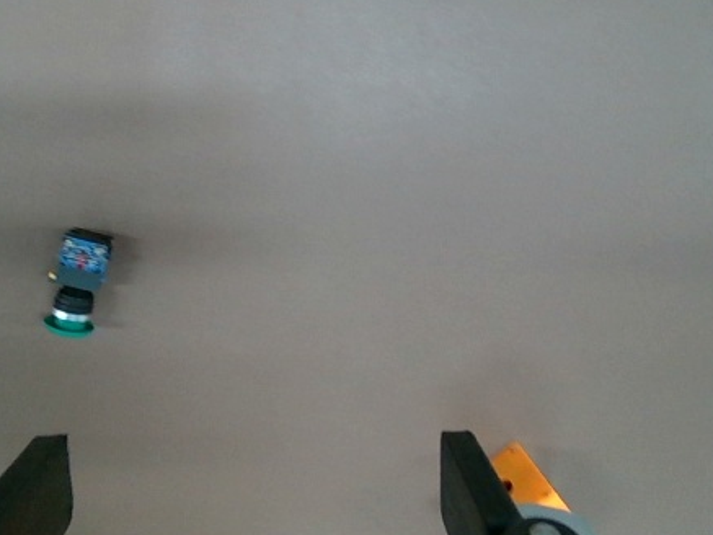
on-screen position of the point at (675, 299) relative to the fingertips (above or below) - Above
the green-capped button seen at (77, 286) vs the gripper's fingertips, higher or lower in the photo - Higher
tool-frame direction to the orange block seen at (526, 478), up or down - Down
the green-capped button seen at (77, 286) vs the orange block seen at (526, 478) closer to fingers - The green-capped button
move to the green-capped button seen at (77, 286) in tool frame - Left by 15.2 cm, down by 3.0 cm, forward by 31.1 cm
